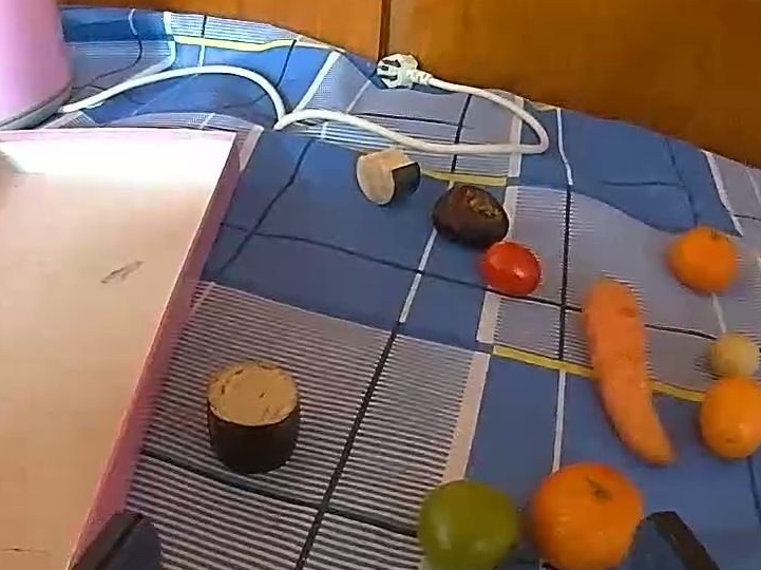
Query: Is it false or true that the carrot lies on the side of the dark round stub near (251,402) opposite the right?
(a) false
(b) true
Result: (a)
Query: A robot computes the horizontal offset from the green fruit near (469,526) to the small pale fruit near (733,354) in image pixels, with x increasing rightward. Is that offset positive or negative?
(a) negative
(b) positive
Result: (b)
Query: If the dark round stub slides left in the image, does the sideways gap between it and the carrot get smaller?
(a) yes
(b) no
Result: (b)
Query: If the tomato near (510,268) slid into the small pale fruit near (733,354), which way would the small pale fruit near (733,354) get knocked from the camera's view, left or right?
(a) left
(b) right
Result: (b)
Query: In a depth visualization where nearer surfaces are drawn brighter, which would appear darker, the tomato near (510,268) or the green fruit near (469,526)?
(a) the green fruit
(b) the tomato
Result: (b)
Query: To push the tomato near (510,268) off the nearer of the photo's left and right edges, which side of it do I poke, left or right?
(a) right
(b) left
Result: (b)
